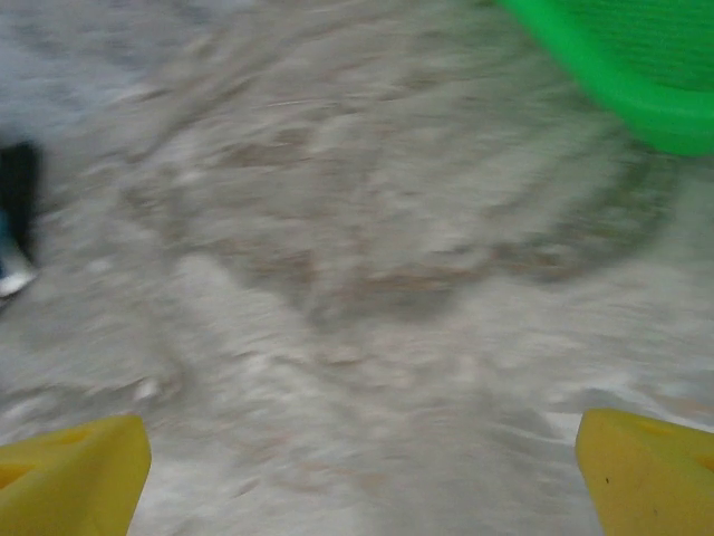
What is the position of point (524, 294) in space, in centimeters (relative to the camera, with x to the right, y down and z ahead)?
(10.3, 1.6, 26.9)

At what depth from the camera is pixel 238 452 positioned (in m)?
0.337

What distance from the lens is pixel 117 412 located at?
415mm

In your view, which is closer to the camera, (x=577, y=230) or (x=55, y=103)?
(x=577, y=230)

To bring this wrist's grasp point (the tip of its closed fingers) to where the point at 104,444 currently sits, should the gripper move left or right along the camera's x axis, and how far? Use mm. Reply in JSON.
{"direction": "left", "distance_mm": 48}

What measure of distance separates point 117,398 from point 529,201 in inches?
16.06

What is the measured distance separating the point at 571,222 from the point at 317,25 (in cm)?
32.0

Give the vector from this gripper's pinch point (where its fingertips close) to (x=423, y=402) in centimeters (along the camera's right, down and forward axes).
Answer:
(4.1, 5.1, 18.7)

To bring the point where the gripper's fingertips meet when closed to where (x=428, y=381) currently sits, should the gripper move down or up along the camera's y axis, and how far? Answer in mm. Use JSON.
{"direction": "down", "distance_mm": 38}

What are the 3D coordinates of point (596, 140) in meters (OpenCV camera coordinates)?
(0.151, -0.081, 0.274)

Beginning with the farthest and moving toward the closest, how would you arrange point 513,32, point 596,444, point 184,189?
point 184,189, point 513,32, point 596,444

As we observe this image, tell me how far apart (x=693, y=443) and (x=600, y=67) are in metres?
0.168

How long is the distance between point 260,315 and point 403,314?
12.8 centimetres

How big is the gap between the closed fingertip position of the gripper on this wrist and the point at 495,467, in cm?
19.3

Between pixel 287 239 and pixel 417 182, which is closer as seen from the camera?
pixel 417 182

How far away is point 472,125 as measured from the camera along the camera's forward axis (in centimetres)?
31.8

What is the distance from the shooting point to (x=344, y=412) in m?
0.305

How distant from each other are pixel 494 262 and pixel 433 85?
0.157 meters

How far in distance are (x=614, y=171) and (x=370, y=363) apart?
0.198 meters

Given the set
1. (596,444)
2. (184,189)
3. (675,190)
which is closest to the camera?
(596,444)

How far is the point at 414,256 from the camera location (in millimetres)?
312

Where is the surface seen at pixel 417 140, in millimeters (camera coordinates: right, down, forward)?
(46, -100, 338)

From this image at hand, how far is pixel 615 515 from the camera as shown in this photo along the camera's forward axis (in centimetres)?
8.2

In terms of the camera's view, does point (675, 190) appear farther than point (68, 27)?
No

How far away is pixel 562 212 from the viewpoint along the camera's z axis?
27.2 centimetres

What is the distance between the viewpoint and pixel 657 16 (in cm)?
27.3

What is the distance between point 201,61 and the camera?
1.681ft
